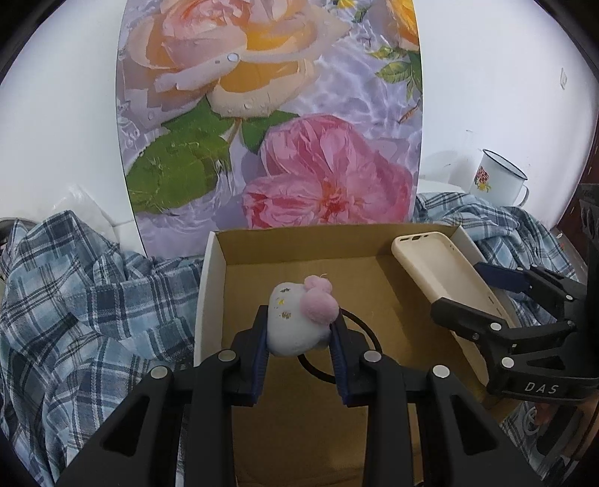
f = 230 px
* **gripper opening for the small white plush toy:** 3 centimetres
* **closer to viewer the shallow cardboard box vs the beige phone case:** The shallow cardboard box
